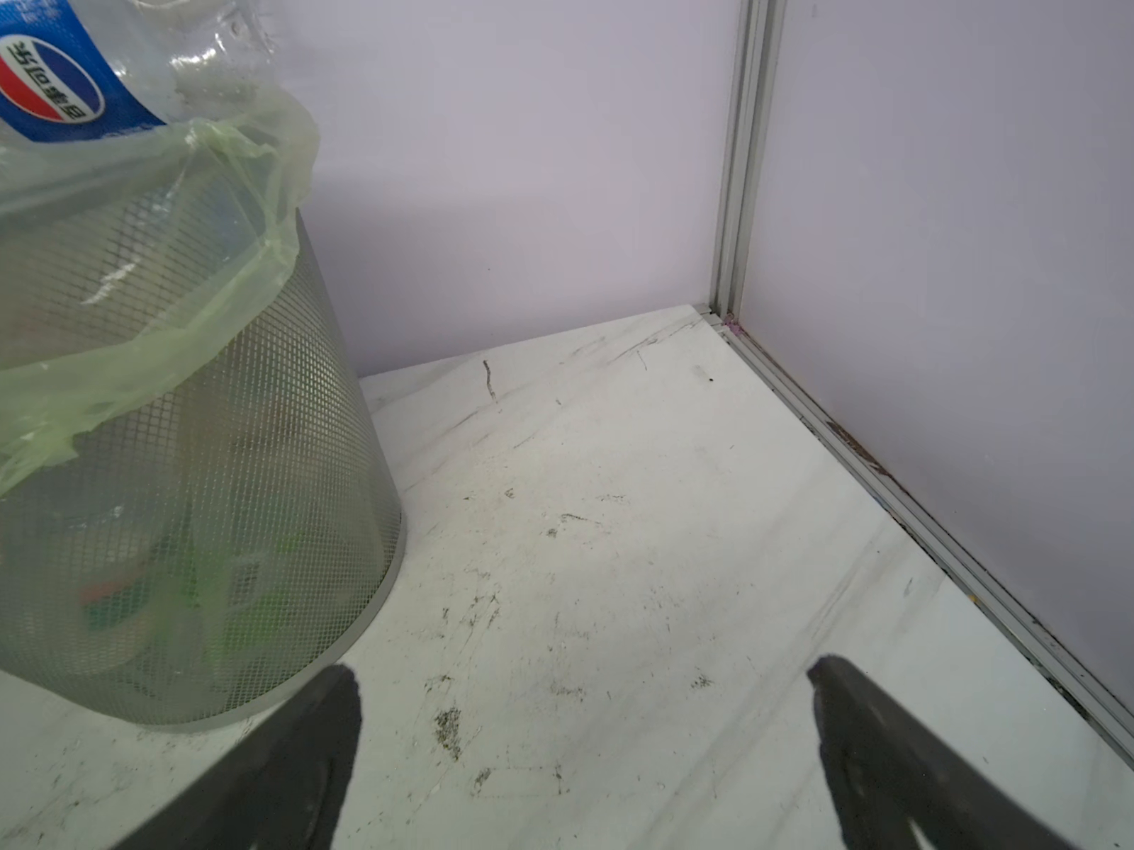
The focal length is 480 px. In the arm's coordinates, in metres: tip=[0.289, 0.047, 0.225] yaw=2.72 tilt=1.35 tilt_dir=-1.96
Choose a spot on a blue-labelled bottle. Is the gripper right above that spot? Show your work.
Blue-labelled bottle: at (47, 80)
Spot straight below the gripper: below the image
Gap right in the image ≈ -0.169 m
Gap up in the image ≈ 0.150 m
Image right, in the arm's axes = (cos(yaw), sin(yaw)) = (cos(2.72), sin(2.72)) = (-0.912, 0.409)
Image up, in the arm's axes = (-sin(yaw), cos(yaw)) = (-0.409, -0.912)
Move = gap right × image right + gap up × image up = -0.169 × (-0.912, 0.409) + 0.150 × (-0.409, -0.912) = (0.093, -0.206) m
Goal = tip + move = (0.289, 0.047) + (0.093, -0.206) = (0.382, -0.159) m
Distance to move = √(0.093² + (-0.206)²) = 0.226 m
Lined up (within 0.02 m)? 0.226 ≥ 0.02, so no
